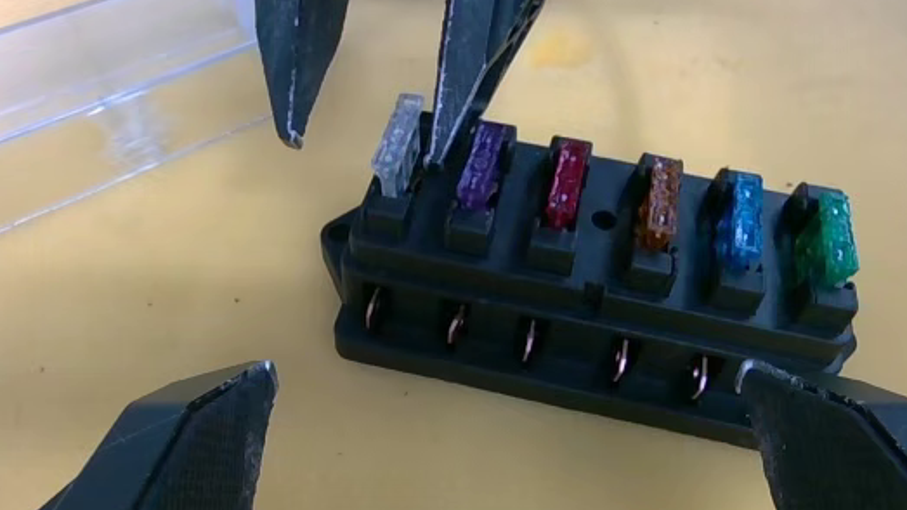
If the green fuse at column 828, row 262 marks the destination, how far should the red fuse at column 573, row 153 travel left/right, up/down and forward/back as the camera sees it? Right 4.3 centimetres; down 2.1 centimetres; back 0.9 centimetres
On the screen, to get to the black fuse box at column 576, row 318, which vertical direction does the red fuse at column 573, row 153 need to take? Down
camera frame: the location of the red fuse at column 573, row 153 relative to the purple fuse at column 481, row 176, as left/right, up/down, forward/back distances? Right 1.7 centimetres; up 0.5 centimetres; forward 0.4 centimetres
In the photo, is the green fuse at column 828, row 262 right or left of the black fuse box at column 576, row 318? Right
